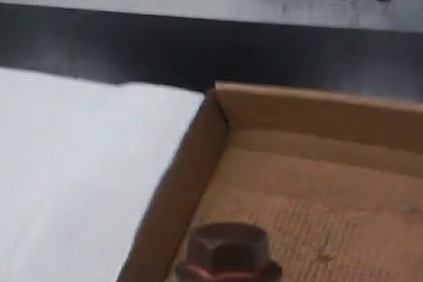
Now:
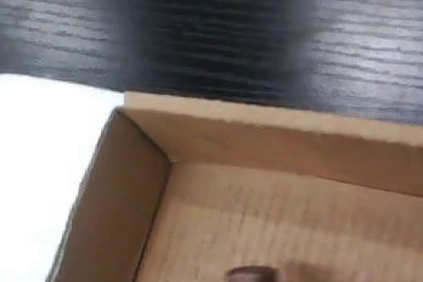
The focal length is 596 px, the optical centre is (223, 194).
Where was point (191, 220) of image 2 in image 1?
[239, 157]
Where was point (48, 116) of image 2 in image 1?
[157, 105]
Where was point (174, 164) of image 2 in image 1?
[232, 128]
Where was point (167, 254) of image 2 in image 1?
[224, 174]
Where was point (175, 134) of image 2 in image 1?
[237, 104]
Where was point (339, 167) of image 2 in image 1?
[321, 120]
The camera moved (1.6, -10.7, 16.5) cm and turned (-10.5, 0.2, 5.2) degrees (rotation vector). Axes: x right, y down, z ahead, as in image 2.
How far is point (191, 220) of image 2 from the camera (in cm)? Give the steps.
In image 1: (239, 157)
Lens distortion: small
Corrected for the turn = (239, 157) rotated by (10.5, -0.2, -5.2) degrees = (229, 44)
Parallax in y = 44 − 220 = -176 px
Pixels from centre = 44 − 194 = -150 px
Depth = (focal length × move down − pixels from centre × move ahead) / parallax = (596 × (-10.7) − (-150) × 16.5) / (-176) = (-6377.2 − (-2475)) / (-176) = -3902.2 / (-176) = 22.2 cm
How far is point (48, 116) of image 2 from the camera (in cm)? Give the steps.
In image 1: (157, 105)
Lens distortion: small
Corrected for the turn = (157, 105) rotated by (10.5, -0.2, -5.2) degrees = (139, -4)
Parallax in y = -4 − 116 = -120 px
Pixels from centre = -4 − 194 = -198 px
Depth = (focal length × move down − pixels from centre × move ahead) / parallax = (596 × (-10.7) − (-198) × 16.5) / (-120) = (-6377.2 − (-3267)) / (-120) = -3110.2 / (-120) = 25.9 cm
